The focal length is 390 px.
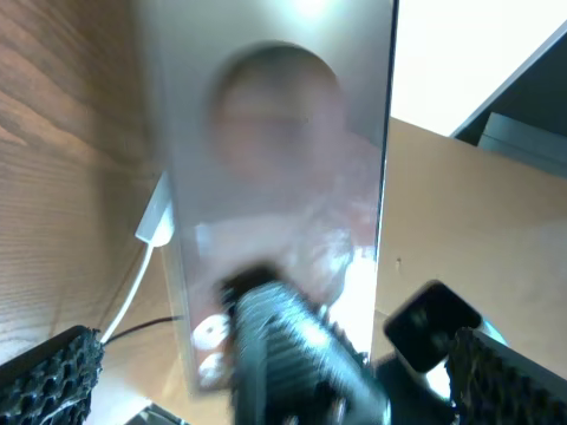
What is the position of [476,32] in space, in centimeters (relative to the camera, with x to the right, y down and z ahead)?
(25.2, -23.5, 50.0)

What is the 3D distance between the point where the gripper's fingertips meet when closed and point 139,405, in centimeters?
72.9

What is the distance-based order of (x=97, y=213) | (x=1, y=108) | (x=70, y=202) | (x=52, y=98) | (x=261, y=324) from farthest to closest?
1. (x=97, y=213)
2. (x=70, y=202)
3. (x=52, y=98)
4. (x=1, y=108)
5. (x=261, y=324)

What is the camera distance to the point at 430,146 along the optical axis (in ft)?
2.76

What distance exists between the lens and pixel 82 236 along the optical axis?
368 mm

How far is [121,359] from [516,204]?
79.2 cm

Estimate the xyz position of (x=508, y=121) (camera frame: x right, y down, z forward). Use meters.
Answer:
(0.480, -0.196, 0.819)

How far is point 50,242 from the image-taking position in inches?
12.93

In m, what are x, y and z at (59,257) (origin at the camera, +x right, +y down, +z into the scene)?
(-0.207, 0.042, 0.350)

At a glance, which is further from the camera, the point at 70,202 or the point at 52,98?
the point at 70,202

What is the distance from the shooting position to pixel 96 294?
0.44 meters

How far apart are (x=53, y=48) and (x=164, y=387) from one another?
731 mm

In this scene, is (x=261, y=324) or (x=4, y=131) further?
(x=4, y=131)

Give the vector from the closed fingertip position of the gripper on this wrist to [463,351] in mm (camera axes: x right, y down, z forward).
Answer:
(47, 1, 0)

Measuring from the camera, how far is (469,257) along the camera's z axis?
79.0 centimetres

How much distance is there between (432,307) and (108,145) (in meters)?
0.30

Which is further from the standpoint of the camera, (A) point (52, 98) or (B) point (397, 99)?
(B) point (397, 99)

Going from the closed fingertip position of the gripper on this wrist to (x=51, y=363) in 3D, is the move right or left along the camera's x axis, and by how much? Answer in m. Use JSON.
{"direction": "left", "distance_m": 0.045}

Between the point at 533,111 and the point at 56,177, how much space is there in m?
0.81

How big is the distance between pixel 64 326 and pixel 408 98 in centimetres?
69.1

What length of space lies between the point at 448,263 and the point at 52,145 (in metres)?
0.74

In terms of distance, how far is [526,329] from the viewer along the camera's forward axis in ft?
2.47

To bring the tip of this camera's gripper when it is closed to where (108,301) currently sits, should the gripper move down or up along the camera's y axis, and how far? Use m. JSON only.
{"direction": "down", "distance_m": 0.076}

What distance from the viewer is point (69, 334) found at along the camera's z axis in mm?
85

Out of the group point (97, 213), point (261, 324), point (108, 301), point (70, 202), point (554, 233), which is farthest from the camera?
point (554, 233)

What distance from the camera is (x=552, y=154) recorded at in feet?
2.63

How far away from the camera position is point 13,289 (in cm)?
31.0
